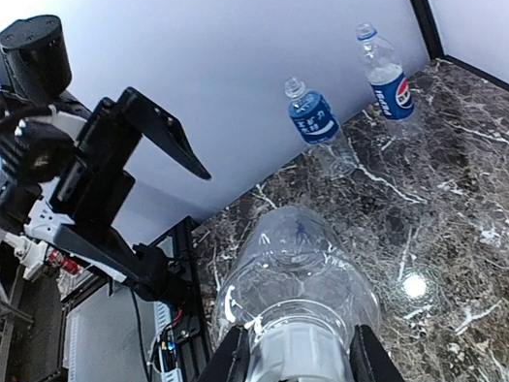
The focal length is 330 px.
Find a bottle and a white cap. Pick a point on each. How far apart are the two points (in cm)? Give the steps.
Bottle: at (312, 115), depth ~ 51.4 cm
White cap: at (300, 356), depth ~ 7.6 cm
Difference across the image ~ 13.6 cm
Depth difference = 51.4 - 7.6 = 43.8 cm
Total distance = sqrt(difference across the image**2 + depth difference**2) = sqrt(13.6**2 + 43.8**2) = 45.9 cm
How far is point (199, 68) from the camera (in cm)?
59.0
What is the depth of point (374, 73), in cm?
48.4
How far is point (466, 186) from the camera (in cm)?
46.7
